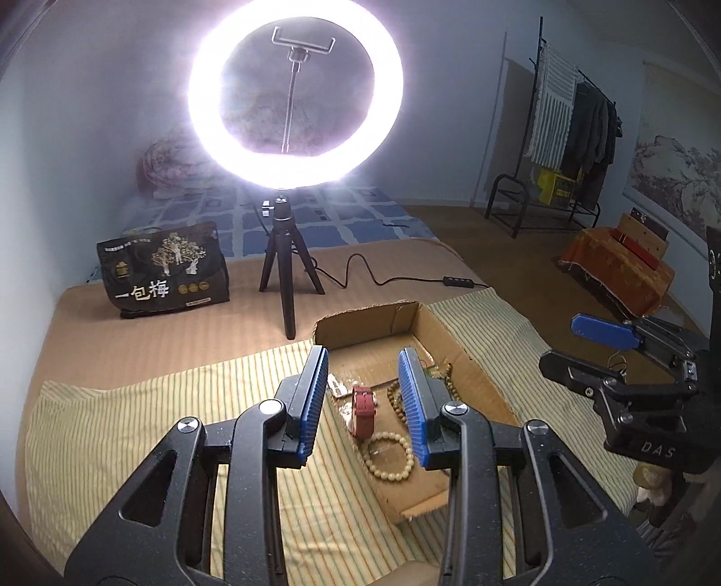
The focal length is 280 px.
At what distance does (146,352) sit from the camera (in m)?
0.329

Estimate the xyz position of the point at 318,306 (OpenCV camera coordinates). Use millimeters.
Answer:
(-73, 37, 475)

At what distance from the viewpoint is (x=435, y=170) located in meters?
1.819

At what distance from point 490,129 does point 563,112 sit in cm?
63.9

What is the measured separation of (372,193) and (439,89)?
43.73 inches

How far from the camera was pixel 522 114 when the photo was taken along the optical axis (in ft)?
5.528

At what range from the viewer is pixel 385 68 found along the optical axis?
24.0 centimetres

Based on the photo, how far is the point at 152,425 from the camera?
0.241 m

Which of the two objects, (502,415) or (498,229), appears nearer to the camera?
(502,415)

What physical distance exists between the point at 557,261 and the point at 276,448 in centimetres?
197.5

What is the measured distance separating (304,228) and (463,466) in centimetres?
73.8

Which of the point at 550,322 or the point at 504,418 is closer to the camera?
the point at 504,418

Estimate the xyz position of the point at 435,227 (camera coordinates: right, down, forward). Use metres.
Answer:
(0.463, -0.356, 1.658)

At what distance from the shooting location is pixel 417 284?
55.3cm

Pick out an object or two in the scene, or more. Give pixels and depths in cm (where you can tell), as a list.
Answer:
- striped cloth [135,433]
- bed [158,329]: 37.2 cm

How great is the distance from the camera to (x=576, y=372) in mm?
114

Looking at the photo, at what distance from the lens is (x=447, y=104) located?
1530 millimetres

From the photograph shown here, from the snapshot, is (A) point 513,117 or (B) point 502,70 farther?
(A) point 513,117
